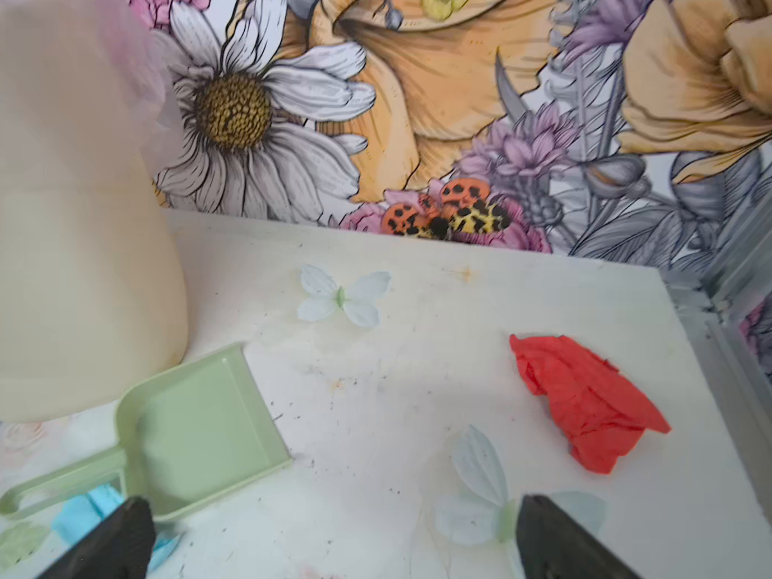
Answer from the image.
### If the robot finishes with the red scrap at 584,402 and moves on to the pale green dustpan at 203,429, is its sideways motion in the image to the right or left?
left

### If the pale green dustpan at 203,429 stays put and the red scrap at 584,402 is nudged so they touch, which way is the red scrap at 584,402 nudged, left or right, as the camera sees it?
left

